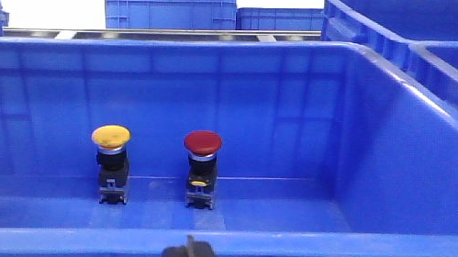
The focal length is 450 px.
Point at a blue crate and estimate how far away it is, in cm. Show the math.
Pixel: (186, 10)
Endpoints: (106, 10), (236, 10)
Apparent size = 236 − 106 = 130 px
True size ≈ 41.1 cm
Distance from the camera = focal length × true size ÷ apparent size = 450 × 41.1 ÷ 130 = 142.3 cm
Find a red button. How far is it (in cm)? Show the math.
Pixel: (198, 142)
Endpoints: (184, 143), (221, 143)
Apparent size = 221 − 184 = 37 px
True size ≈ 3.6 cm
Distance from the camera = focal length × true size ÷ apparent size = 450 × 3.6 ÷ 37 = 43.8 cm
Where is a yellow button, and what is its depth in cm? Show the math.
Pixel: (109, 136)
Endpoints: (92, 137), (130, 137)
Apparent size = 130 − 92 = 38 px
True size ≈ 3.8 cm
Distance from the camera = focal length × true size ÷ apparent size = 450 × 3.8 ÷ 38 = 45.0 cm
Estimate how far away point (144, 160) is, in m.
0.514
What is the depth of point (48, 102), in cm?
48.1
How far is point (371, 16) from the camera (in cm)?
74.3
